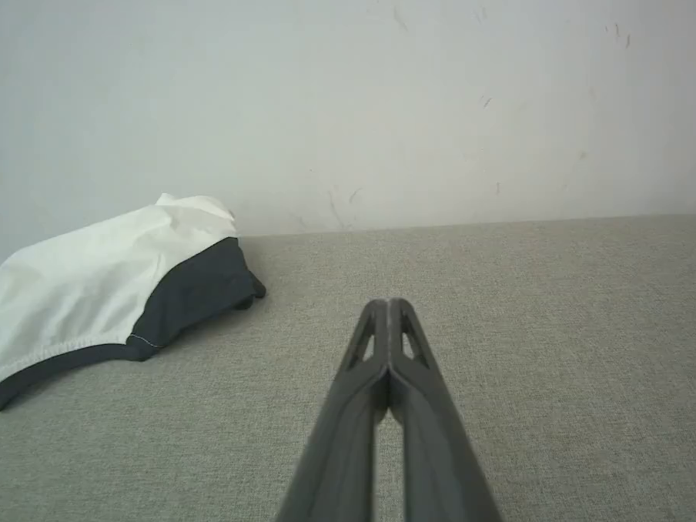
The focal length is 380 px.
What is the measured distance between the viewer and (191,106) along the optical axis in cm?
55.2

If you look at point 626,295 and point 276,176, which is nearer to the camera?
point 626,295

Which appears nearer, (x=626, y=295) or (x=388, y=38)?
(x=626, y=295)

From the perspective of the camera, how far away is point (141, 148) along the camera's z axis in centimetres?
59.5

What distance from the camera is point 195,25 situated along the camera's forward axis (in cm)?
49.1

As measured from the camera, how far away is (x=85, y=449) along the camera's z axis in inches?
10.79

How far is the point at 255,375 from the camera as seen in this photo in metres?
0.29

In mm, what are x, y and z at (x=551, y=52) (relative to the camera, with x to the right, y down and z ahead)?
(262, -272, 452)

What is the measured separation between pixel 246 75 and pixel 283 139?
9.3cm

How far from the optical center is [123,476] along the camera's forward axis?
25.3 cm

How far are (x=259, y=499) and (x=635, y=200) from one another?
64.6cm

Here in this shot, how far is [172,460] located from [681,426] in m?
0.32

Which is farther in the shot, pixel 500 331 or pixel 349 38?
pixel 349 38

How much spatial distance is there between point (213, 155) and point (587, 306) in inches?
20.99

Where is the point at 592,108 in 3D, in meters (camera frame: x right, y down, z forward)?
(0.339, -0.214, 0.481)

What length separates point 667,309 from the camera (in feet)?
0.92

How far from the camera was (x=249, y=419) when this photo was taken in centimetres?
26.4
